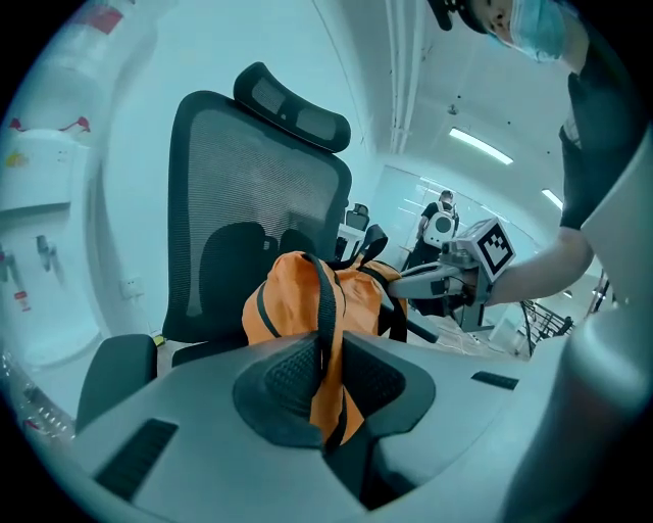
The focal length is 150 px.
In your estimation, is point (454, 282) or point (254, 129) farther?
point (254, 129)

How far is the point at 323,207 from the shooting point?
47.6 cm

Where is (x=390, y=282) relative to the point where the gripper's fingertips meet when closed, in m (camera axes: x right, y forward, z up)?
(0.087, 0.112, 0.018)

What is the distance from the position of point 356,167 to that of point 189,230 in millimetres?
2614

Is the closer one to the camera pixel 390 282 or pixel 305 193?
pixel 390 282

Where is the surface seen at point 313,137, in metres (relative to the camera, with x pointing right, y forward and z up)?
(-0.040, 0.388, 0.360)

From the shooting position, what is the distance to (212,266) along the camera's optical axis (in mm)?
279

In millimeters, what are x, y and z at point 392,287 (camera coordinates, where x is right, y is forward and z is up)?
(96, 215, -42)

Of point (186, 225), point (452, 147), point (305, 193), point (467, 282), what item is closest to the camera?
point (467, 282)

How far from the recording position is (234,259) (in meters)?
0.31

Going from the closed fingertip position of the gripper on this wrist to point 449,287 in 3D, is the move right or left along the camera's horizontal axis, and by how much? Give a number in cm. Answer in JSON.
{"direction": "right", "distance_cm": 15.9}

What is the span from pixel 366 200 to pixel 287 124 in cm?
327.9

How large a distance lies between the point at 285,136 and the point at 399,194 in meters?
3.50

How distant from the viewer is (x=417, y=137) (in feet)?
8.71

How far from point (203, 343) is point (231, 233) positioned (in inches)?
10.66

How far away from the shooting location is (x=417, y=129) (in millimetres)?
2567

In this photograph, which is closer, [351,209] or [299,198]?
[299,198]

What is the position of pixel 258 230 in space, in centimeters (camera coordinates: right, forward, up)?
(-16.0, 34.1, 6.7)

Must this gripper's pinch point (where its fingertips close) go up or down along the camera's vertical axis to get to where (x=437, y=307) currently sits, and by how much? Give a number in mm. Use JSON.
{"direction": "down", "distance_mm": 26}

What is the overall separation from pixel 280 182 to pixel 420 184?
12.263 feet

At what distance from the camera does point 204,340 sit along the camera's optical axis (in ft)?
0.92

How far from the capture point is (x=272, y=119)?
299 mm

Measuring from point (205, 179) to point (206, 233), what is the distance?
113 millimetres

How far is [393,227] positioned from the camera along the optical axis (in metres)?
3.33

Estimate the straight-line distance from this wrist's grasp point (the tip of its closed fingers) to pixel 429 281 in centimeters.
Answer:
15.4

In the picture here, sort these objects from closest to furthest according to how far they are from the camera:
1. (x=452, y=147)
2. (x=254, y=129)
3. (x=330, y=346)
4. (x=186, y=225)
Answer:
(x=330, y=346) < (x=186, y=225) < (x=254, y=129) < (x=452, y=147)

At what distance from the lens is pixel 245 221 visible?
0.32m
